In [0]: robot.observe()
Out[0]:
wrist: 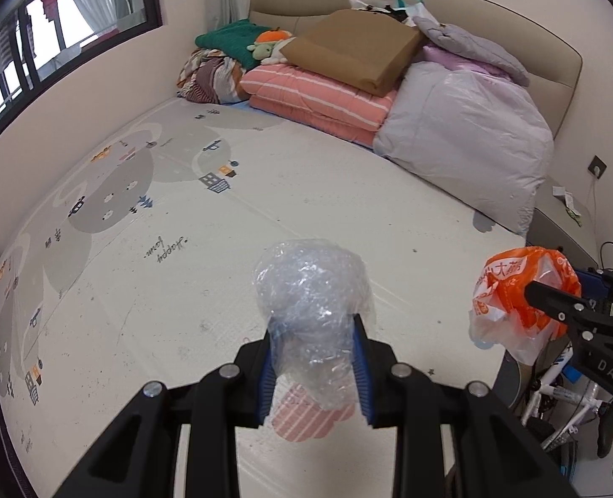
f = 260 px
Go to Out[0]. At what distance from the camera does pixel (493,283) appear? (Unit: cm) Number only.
14.4
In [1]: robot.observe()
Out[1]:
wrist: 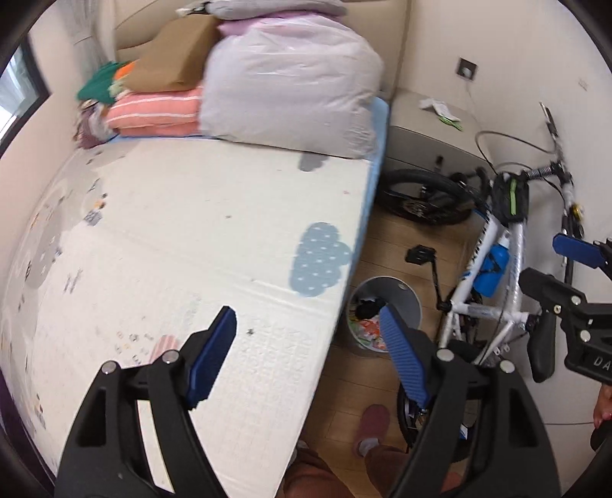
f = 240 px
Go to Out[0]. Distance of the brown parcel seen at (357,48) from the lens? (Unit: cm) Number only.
58.4
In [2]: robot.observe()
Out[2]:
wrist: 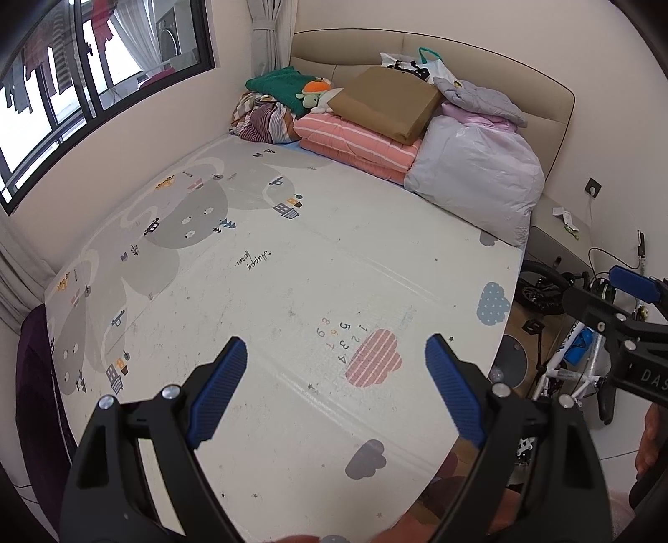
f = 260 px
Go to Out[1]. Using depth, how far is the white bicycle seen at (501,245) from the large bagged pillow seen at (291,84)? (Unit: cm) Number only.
68.3
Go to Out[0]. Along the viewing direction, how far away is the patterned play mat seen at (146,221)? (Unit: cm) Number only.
58.7
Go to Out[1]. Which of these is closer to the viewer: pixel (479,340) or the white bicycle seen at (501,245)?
white bicycle seen at (501,245)
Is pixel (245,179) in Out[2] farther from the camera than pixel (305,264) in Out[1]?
yes
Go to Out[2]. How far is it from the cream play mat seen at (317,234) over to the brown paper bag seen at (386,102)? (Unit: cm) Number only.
59.6
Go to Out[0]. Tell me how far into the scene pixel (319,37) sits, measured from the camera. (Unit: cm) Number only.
65.1
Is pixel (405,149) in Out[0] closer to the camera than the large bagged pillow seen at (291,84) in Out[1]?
no
